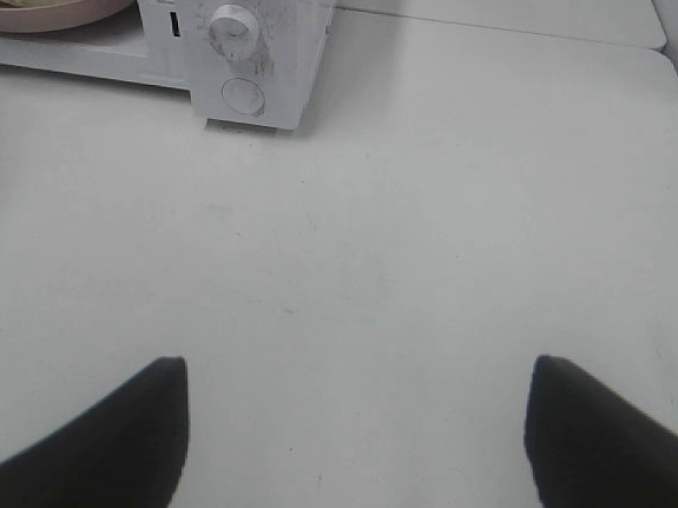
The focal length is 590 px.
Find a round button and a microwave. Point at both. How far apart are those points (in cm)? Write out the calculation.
Round button: at (244, 97), depth ≈ 49.6 cm
Microwave: at (241, 47), depth ≈ 44.1 cm
Gap in the image plane ≈ 2.4 cm
Depth gap = 49.6 - 44.1 = 5.5 cm
Straight-line distance = √(gap in the image plane² + depth gap²) = √(2.4² + 5.5²) = 6.0 cm
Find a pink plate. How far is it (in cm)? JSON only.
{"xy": [2, 18], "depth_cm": 49.5}
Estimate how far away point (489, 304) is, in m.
0.436
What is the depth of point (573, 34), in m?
0.688
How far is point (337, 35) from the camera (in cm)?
64.9
